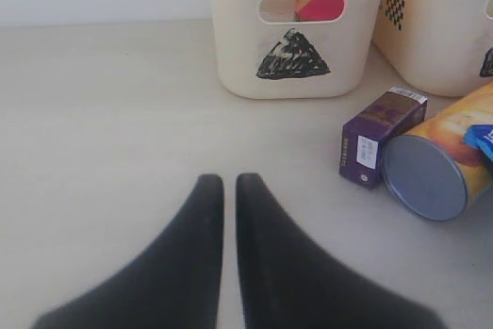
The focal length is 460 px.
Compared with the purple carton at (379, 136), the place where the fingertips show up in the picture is lower.
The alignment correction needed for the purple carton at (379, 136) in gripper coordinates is 4 inches right and 3 inches down.
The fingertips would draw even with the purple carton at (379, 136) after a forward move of 9 inches.
